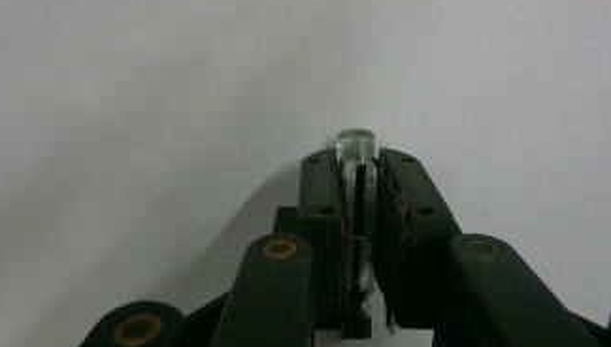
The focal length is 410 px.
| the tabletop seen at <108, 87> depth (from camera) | 11.5 cm |
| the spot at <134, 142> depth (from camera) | 11.2 cm |
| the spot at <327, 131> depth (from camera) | 11.6 cm |
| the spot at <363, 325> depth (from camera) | 9.2 cm |
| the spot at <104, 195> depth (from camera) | 10.9 cm |
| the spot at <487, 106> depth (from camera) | 12.0 cm |
